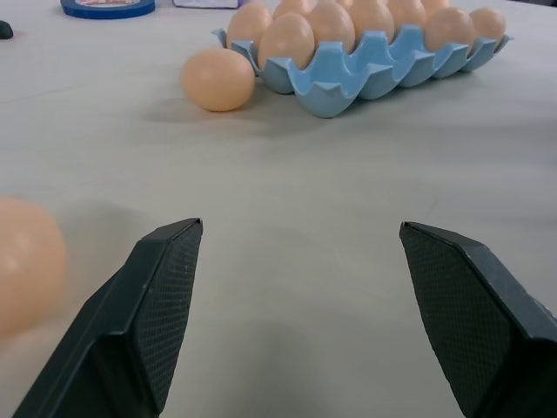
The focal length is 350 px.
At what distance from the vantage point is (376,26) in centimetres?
28.2

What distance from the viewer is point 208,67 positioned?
220mm

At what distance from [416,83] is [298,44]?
106 millimetres

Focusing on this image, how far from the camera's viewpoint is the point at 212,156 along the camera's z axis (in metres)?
0.201

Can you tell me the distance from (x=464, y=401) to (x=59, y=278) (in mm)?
122

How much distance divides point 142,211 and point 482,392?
14.5 centimetres

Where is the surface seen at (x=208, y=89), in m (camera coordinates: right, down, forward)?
(-0.045, -0.080, 0.224)

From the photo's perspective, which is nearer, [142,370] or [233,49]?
[142,370]

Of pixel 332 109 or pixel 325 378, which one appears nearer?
pixel 325 378

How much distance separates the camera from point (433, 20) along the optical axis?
0.292m

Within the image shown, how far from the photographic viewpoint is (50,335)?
11.4 centimetres

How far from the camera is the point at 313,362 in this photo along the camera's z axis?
105mm

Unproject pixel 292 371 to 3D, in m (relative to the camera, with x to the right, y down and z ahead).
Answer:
(0.004, 0.049, 0.103)

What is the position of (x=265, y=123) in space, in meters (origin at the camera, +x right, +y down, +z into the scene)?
(-0.009, -0.060, 0.234)

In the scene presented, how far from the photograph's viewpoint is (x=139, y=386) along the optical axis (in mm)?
63

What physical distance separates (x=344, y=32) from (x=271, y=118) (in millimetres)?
95

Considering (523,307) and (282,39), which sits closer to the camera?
(523,307)

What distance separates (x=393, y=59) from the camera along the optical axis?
0.283 meters

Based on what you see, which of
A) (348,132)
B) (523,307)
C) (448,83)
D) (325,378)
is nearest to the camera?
(523,307)

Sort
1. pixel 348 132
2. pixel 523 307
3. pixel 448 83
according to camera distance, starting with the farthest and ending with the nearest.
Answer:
1. pixel 448 83
2. pixel 348 132
3. pixel 523 307

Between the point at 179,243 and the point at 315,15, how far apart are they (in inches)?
9.99

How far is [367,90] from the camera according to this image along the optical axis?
24.4 centimetres
